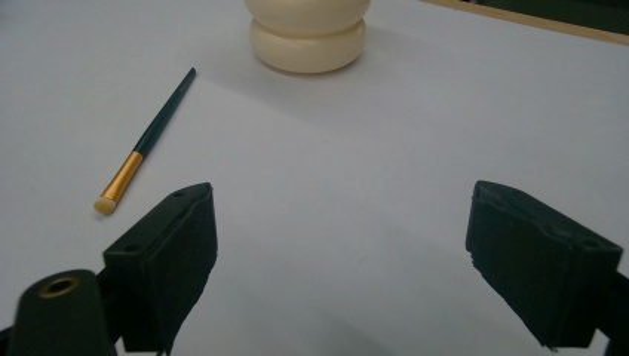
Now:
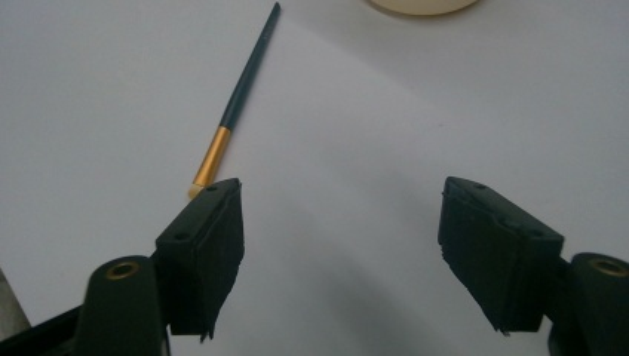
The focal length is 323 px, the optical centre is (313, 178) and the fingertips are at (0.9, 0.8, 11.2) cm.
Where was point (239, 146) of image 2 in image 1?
[152, 169]
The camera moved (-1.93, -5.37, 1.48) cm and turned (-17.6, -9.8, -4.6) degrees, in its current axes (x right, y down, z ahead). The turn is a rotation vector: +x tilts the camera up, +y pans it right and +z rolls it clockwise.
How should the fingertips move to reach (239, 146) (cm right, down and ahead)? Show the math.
Match in image 1: (152, 169)
Lens distortion: small
Corrected for the turn = (152, 169) rotated by (17.6, 9.8, 4.6) degrees = (214, 59)
Disparity in y = 59 - 146 = -87 px
Pixels from centre = 59 - 178 = -119 px
Depth = (focal length × move down - pixels from centre × move ahead) / disparity = (323 × (-5.37) - (-119) × 1.48) / (-87) = (-1734.51 - (-176.12)) / (-87) = -1558.39 / (-87) = 17.9 cm
Right of the camera = (x - centre x) × depth / focal length = (239 - 313) × 17.9 / 323 = -4.1 cm
Down from the camera = (y - centre y) × depth / focal length = (146 - 178) × 17.9 / 323 = -1.8 cm
Offset = (right, down, depth) - fingertips = (-4.1, -1.8, 17.9) - (0.9, 0.8, 11.2) = (-5.0, -2.6, 6.7) cm
Between the fingers? no
